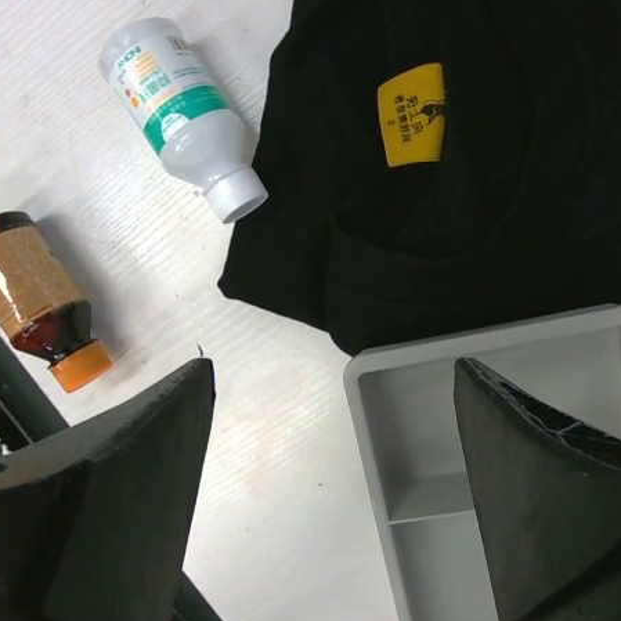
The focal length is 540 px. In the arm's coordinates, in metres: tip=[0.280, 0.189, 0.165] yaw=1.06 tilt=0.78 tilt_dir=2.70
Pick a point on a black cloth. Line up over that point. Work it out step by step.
Black cloth: at (599, 90)
Spot straight below the gripper: (353, 312)
Gap right in the image ≈ 0.116 m
Gap up in the image ≈ 0.106 m
Image right, in the arm's axes = (cos(yaw), sin(yaw)) = (cos(1.06), sin(1.06)) = (0.489, 0.872)
Image up, in the arm's axes = (-sin(yaw), cos(yaw)) = (-0.872, 0.489)
Move = gap right * image right + gap up * image up = 0.116 * (0.489, 0.872) + 0.106 * (-0.872, 0.489) = (-0.036, 0.153) m
Target = tip + move = (0.280, 0.189) + (-0.036, 0.153) = (0.244, 0.342) m
Length of the move = sqrt((-0.036)^2 + 0.153^2) = 0.157 m
Lined up already (within 0.02 m)? 0.157 >= 0.02, so no
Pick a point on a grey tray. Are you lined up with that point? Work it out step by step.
Grey tray: at (596, 361)
Spot straight below the gripper: (353, 312)
Gap right in the image ≈ 0.124 m
Gap up in the image ≈ -0.025 m
Image right, in the arm's axes = (cos(yaw), sin(yaw)) = (cos(1.06), sin(1.06)) = (0.489, 0.872)
Image up, in the arm's axes = (-sin(yaw), cos(yaw)) = (-0.872, 0.489)
Move = gap right * image right + gap up * image up = 0.124 * (0.489, 0.872) + (-0.025) * (-0.872, 0.489) = (0.082, 0.096) m
Target = tip + move = (0.280, 0.189) + (0.082, 0.096) = (0.362, 0.285) m
Length of the move = sqrt(0.082^2 + 0.096^2) = 0.126 m
Lined up (within 0.02 m)? 0.126 >= 0.02, so no
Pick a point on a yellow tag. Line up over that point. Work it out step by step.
Yellow tag: at (412, 97)
Spot straight below the gripper: (353, 312)
Gap right in the image ≈ 0.027 m
Gap up in the image ≈ 0.102 m
Image right, in the arm's axes = (cos(yaw), sin(yaw)) = (cos(1.06), sin(1.06)) = (0.489, 0.872)
Image up, in the arm's axes = (-sin(yaw), cos(yaw)) = (-0.872, 0.489)
Move = gap right * image right + gap up * image up = 0.027 * (0.489, 0.872) + 0.102 * (-0.872, 0.489) = (-0.076, 0.073) m
Target = tip + move = (0.280, 0.189) + (-0.076, 0.073) = (0.204, 0.262) m
Length of the move = sqrt((-0.076)^2 + 0.073^2) = 0.105 m
Lined up already (within 0.02 m)? 0.105 >= 0.02, so no
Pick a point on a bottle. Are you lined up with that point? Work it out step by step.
Bottle: at (151, 67)
Spot straight below the gripper: (353, 312)
Gap right in the image ≈ -0.095 m
Gap up in the image ≈ 0.119 m
Image right, in the arm's axes = (cos(yaw), sin(yaw)) = (cos(1.06), sin(1.06)) = (0.489, 0.872)
Image up, in the arm's axes = (-sin(yaw), cos(yaw)) = (-0.872, 0.489)
Move = gap right * image right + gap up * image up = -0.095 * (0.489, 0.872) + 0.119 * (-0.872, 0.489) = (-0.150, -0.025) m
Target = tip + move = (0.280, 0.189) + (-0.150, -0.025) = (0.130, 0.164) m
Length of the move = sqrt((-0.150)^2 + (-0.025)^2) = 0.152 m
Lined up (within 0.02 m)? 0.152 >= 0.02, so no
